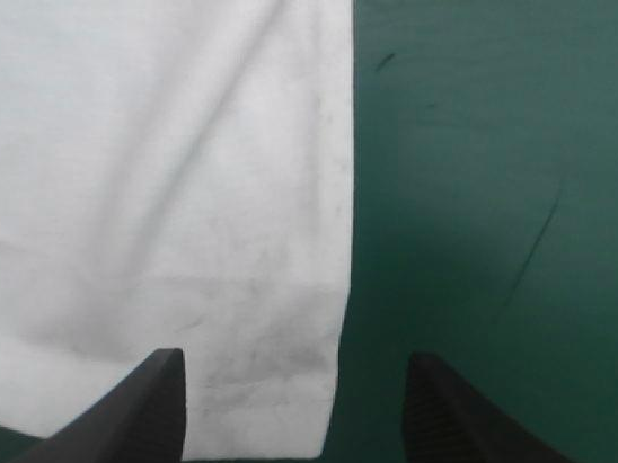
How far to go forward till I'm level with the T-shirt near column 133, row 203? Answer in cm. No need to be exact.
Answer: 5 cm
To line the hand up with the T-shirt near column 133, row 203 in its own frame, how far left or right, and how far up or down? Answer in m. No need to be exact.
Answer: Left by 0.05 m, then up by 0.03 m
